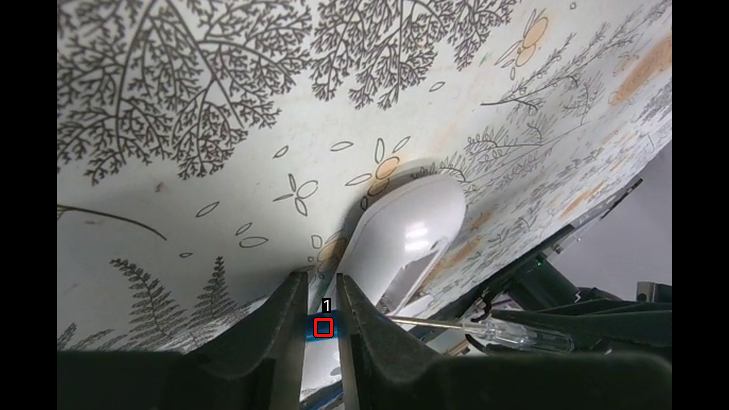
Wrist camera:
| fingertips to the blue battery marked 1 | 0.6 inches |
